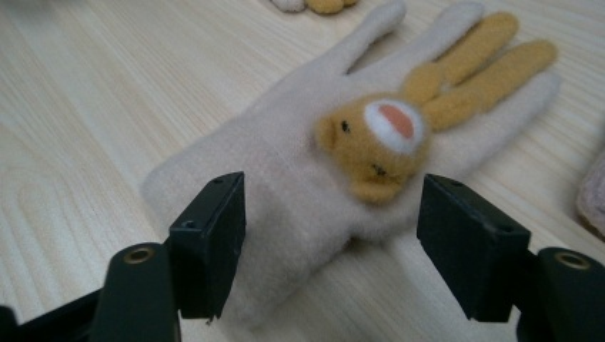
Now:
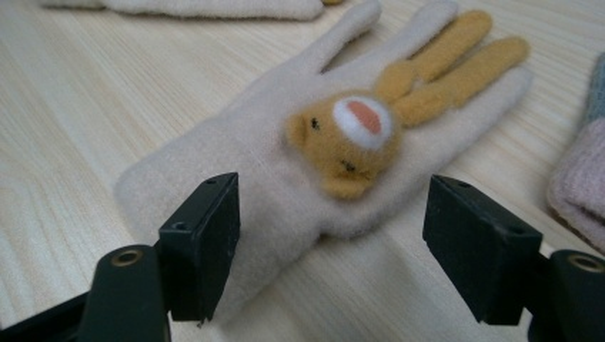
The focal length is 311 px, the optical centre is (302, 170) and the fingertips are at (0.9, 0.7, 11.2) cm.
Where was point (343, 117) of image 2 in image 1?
[375, 120]
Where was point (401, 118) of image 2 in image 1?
[430, 122]
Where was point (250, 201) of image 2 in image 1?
[279, 203]
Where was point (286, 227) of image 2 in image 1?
[317, 230]
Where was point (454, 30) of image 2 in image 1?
[480, 32]
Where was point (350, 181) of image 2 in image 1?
[380, 185]
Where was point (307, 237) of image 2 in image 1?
[338, 240]
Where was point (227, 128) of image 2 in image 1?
[254, 129]
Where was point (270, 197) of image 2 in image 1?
[299, 199]
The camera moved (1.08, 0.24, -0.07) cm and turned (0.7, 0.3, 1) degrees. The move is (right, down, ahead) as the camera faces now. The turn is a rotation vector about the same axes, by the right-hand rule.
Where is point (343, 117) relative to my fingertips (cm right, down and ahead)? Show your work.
Same point in image 1: (375, 120)
Lens distortion: small
With the camera's turn undone = (375, 120) rotated by (-0.7, -0.3, -1) degrees = (372, 123)
Shift in x = 372 - 343 = 29 px
Pixels from centre = 372 - 302 = 70 px
Depth = (focal length · move right - pixels from centre · move ahead) / shift = (311 · 1.08 - 70 · (-0.07)) / 29 = (335.88 - (-4.9)) / 29 = 340.78 / 29 = 11.8 cm
Right of the camera = (x - centre x) · depth / focal length = (343 - 302) · 11.8 / 311 = 1.6 cm
Down from the camera = (y - centre y) · depth / focal length = (117 - 170) · 11.8 / 311 = -2.0 cm
Offset = (right, down, depth) - fingertips = (1.6, -2.0, 11.8) - (0.9, 0.7, 11.2) = (0.7, -2.7, 0.6) cm
Between the fingers? no
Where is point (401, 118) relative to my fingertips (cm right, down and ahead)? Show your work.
Same point in image 1: (430, 122)
Lens distortion: small
With the camera's turn undone = (430, 122) rotated by (-0.7, -0.3, -1) degrees = (427, 124)
Shift in x = 427 - 401 = 26 px
Pixels from centre = 427 - 302 = 125 px
Depth = (focal length · move right - pixels from centre · move ahead) / shift = (311 · 1.08 - 125 · (-0.07)) / 26 = (335.88 - (-8.75)) / 26 = 344.63 / 26 = 13.3 cm
Right of the camera = (x - centre x) · depth / focal length = (401 - 302) · 13.3 / 311 = 4.2 cm
Down from the camera = (y - centre y) · depth / focal length = (118 - 170) · 13.3 / 311 = -2.2 cm
Offset = (right, down, depth) - fingertips = (4.2, -2.2, 13.3) - (0.9, 0.7, 11.2) = (3.3, -2.9, 2.1) cm
Between the fingers? no
